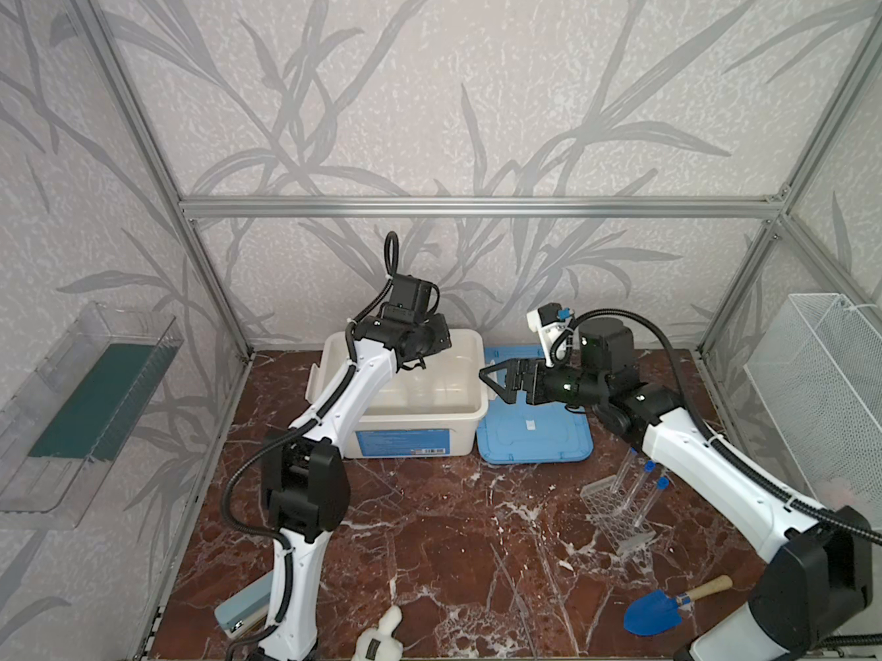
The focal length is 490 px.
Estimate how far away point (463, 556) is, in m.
0.90
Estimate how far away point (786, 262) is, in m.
1.00
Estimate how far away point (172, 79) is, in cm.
80.8
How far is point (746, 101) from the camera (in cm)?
84.4
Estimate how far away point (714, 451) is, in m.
0.52
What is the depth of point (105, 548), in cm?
79.7
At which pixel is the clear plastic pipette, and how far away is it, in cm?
(521, 602), 84.0 cm
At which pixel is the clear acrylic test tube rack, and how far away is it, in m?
(609, 501), 0.944 m
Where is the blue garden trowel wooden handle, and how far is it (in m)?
(654, 612), 0.841 m
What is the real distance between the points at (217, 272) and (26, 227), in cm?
43.9
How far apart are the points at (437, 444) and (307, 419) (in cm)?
43.7
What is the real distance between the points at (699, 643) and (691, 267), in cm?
80.4
